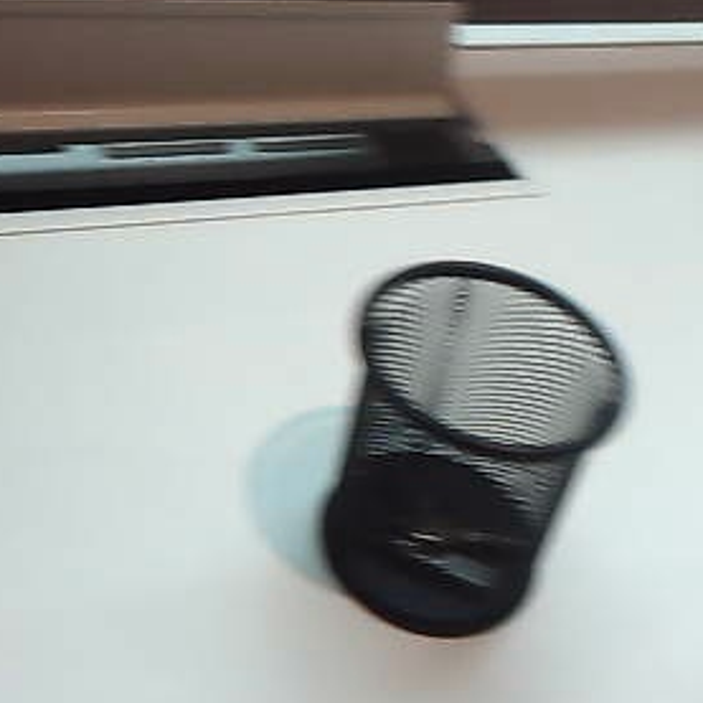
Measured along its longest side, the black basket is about 12.5 centimeters.
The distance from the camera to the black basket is 41.4 centimeters.
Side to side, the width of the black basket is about 7.3 centimeters.
